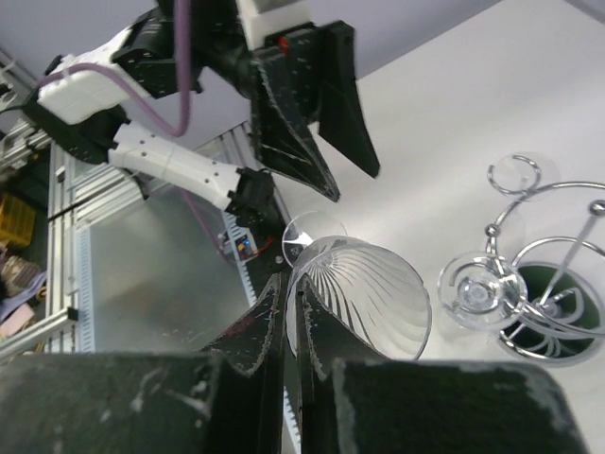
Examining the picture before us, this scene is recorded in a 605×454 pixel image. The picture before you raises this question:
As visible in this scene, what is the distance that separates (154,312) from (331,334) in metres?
0.727

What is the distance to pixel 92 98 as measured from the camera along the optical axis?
44.1 cm

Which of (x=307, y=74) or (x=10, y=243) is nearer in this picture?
(x=307, y=74)

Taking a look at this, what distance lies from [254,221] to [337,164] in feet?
0.752

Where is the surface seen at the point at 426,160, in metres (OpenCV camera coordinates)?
(0.233, -0.131, 0.693)

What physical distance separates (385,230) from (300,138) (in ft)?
1.323

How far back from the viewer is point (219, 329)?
2.193ft

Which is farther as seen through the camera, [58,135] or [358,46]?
[358,46]

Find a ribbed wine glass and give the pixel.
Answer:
(364, 293)

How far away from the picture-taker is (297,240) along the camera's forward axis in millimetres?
702

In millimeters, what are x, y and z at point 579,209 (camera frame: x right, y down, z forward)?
(427, -32, 565)

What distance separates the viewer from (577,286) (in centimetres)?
51.0

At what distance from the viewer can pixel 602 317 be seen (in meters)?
0.492

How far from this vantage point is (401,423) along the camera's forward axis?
31mm

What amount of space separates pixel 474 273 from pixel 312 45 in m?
0.237

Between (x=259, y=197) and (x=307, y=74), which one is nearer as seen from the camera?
(x=307, y=74)

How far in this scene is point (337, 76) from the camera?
303 millimetres

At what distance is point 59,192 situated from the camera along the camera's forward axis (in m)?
1.018
